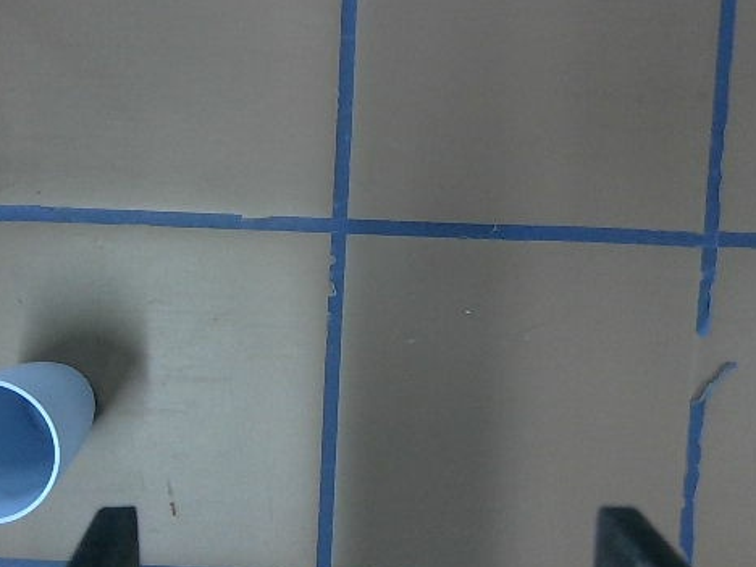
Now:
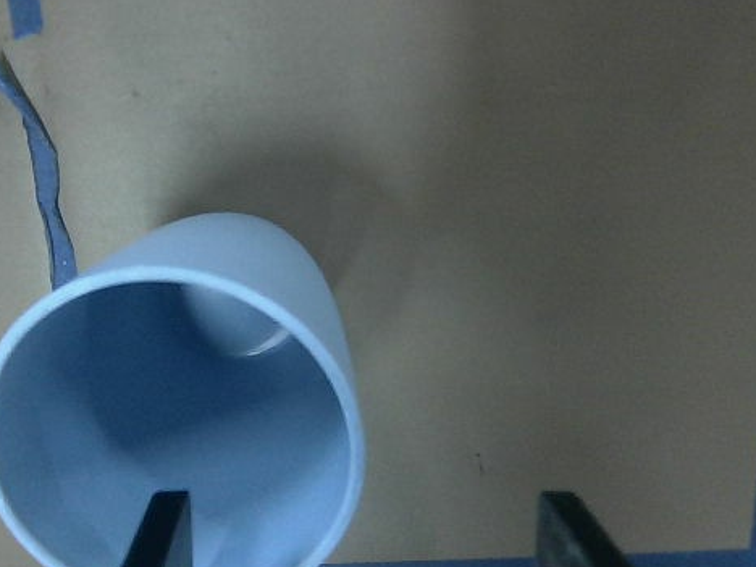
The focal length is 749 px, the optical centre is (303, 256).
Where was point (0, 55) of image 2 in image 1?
out of view
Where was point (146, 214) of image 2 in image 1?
[16, 357]
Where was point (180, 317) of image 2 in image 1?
[26, 413]
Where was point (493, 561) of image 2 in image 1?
out of view
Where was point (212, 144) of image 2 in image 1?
[53, 328]
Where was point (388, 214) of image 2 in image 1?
[135, 370]
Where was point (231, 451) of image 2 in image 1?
[33, 476]
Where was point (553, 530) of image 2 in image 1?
on the gripper
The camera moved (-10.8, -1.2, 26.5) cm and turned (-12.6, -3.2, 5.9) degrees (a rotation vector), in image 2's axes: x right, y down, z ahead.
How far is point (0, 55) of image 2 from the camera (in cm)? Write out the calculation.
Same point in image 1: out of view, so can't triangulate
Depth by eye ≈ 23.3 cm
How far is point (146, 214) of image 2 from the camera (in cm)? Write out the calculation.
Same point in image 1: (16, 357)
Lens distortion: small
Corrected for the turn = (16, 357) rotated by (12.6, 3.2, -5.9) degrees = (69, 217)
Parallax in x = 69 − 146 = -77 px
Pixels from centre = 69 − 303 = -234 px
Depth = (focal length × move right − pixels from centre × move ahead) ÷ parallax = (749 × (-10.8) − (-234) × 26.5) ÷ (-77) = (-8089.2 − (-6201)) ÷ (-77) = -1888.2 ÷ (-77) = 24.5 cm
